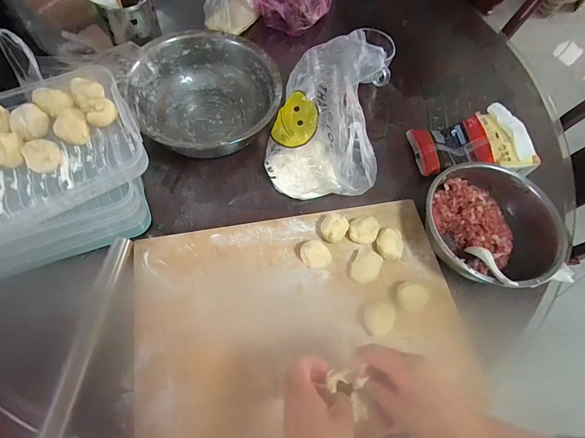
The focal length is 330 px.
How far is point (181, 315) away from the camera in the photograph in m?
0.509

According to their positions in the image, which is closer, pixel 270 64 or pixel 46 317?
pixel 46 317

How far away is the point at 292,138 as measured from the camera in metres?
0.588

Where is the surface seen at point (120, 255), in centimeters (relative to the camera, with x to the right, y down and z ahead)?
(-27.3, 5.9, 53.1)

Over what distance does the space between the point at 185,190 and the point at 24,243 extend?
0.816ft

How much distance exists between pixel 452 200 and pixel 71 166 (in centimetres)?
63.2

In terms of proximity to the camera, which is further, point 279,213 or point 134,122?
point 279,213

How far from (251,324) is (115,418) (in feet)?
0.723

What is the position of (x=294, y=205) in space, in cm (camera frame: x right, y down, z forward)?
(0.4, -2.6, 62.7)

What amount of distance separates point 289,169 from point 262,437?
42.2 cm

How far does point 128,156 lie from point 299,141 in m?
0.277

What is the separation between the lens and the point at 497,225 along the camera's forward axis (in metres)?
0.598

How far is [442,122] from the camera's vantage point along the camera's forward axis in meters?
0.755

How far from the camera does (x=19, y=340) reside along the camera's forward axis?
494mm

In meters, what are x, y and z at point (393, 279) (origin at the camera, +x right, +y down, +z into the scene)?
(0.170, 0.102, 0.562)

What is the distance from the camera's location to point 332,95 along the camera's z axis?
0.620 meters

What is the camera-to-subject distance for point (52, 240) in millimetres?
494

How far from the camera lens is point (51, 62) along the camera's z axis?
629 mm

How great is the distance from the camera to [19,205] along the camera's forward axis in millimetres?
474

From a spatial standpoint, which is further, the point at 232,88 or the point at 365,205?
the point at 232,88

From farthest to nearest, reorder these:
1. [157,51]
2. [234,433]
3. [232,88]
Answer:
1. [232,88]
2. [157,51]
3. [234,433]

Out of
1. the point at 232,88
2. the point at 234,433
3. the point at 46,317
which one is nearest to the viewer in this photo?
the point at 234,433

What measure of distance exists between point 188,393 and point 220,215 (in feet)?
0.935
